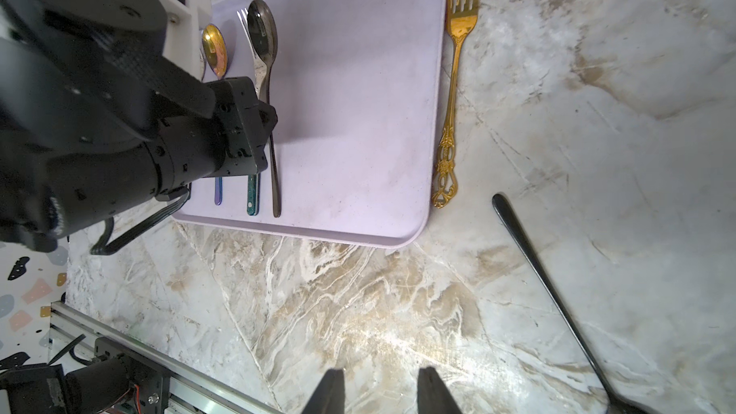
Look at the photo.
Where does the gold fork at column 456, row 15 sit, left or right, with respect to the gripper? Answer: right
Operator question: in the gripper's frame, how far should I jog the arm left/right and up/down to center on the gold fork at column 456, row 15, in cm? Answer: right 6.2; up 13.6
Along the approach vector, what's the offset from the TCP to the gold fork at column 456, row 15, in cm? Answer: 22.3
